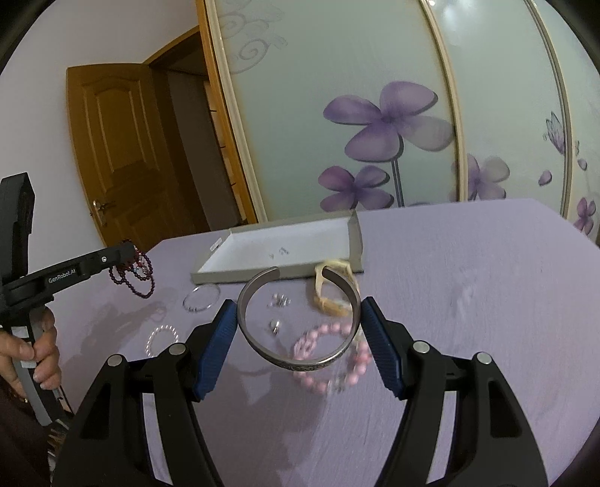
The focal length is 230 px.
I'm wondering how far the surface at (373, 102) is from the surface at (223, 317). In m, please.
About 0.818 m
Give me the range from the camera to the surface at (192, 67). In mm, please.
About 1724 mm
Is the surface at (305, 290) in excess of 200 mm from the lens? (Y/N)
Y
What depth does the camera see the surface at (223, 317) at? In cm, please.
About 9.9 cm
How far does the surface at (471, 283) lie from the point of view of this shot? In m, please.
About 0.235 m
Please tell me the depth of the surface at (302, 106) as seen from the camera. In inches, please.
About 28.2 in
